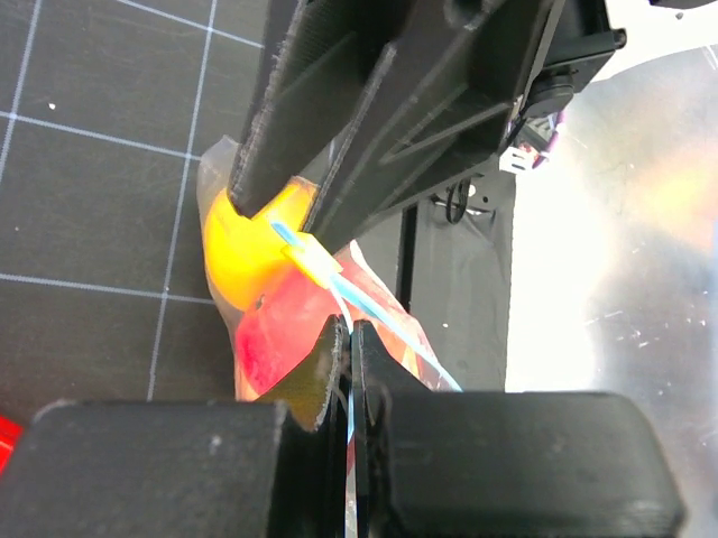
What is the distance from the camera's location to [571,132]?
47.1 cm

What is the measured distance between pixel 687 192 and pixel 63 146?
64.8 centimetres

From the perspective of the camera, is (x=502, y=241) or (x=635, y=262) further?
(x=635, y=262)

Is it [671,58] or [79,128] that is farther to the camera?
[671,58]

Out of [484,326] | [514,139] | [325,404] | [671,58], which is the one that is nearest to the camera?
[325,404]

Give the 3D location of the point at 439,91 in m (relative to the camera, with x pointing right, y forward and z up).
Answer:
(0.022, 0.123, 0.051)

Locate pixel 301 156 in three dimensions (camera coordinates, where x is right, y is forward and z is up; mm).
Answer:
(-20, 151, 39)

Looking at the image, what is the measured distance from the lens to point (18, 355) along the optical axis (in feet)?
0.898

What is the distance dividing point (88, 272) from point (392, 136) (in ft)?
0.851

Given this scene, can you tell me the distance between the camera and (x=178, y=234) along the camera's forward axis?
317mm

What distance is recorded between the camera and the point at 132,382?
0.296m

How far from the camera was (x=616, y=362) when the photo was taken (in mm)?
466

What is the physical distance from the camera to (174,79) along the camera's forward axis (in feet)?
1.065

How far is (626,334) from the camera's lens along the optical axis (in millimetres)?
475

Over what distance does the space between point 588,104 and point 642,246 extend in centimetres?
17.1

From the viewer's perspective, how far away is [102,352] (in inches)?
11.48

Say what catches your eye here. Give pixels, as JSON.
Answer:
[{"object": "teal zipper", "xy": [376, 308]}]

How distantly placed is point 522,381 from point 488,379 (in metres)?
0.040
